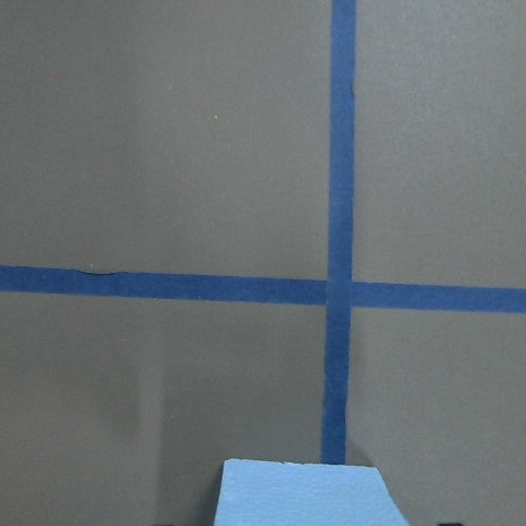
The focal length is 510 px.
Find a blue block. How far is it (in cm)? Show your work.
Pixel: (262, 493)
Endpoints: (220, 492), (387, 492)
Apparent size = 387 - 220 = 167 px
Real size ≈ 5.6 cm
Distance from the camera = focal length × real size / apparent size = 510 × 5.6 / 167 = 17.1 cm
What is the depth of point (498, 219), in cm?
20.3
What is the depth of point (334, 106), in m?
0.203
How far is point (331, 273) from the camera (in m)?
0.201
